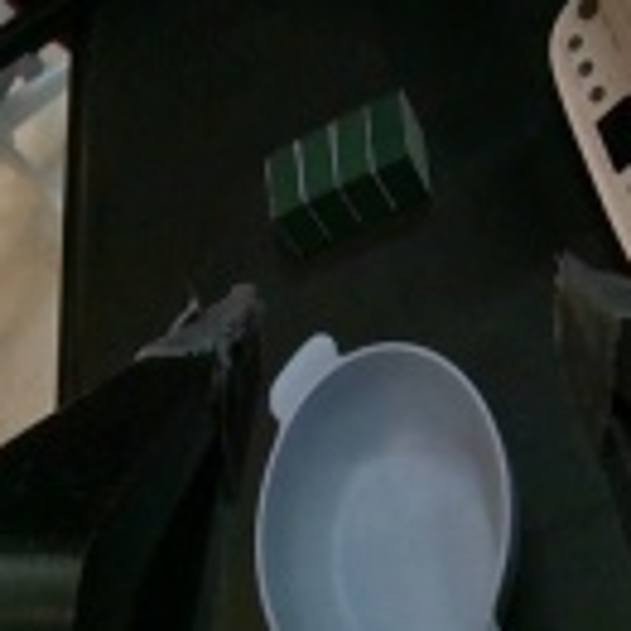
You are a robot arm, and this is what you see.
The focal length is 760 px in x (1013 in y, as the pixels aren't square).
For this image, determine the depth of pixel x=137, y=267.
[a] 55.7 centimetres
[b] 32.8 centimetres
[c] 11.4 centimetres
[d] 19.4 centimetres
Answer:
a
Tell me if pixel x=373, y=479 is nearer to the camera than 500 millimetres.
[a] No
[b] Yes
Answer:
b
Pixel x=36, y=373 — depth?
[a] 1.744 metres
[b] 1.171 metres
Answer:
a
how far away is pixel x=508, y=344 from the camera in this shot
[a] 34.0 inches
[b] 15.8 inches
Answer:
b
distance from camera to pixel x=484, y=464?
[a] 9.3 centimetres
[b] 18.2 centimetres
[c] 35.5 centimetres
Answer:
c
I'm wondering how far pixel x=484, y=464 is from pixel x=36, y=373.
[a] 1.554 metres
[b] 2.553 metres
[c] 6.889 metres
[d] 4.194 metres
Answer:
a
